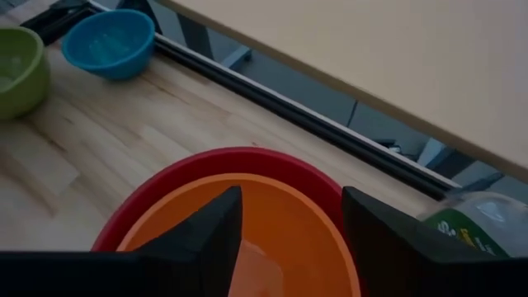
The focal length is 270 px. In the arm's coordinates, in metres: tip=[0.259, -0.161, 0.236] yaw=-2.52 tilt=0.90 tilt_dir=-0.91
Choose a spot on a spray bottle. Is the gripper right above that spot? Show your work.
Spray bottle: at (473, 224)
Spot straight below the gripper: (287, 267)
Gap right in the picture ≈ 0.158 m
Gap up in the picture ≈ 0.022 m
Picture right, in the arm's axes = (cos(yaw), sin(yaw)) = (cos(-2.52), sin(-2.52)) = (-0.813, -0.582)
Picture up, in the arm's axes = (-sin(yaw), cos(yaw)) = (0.582, -0.813)
Move = gap right * picture right + gap up * picture up = 0.158 * (-0.813, -0.582) + 0.022 * (0.582, -0.813) = (-0.116, -0.110) m
Goal = tip + move = (0.259, -0.161) + (-0.116, -0.110) = (0.143, -0.271) m
Distance to move = sqrt((-0.116)^2 + (-0.110)^2) = 0.160 m
Lined up (within 0.02 m)? 0.160 >= 0.02, so no
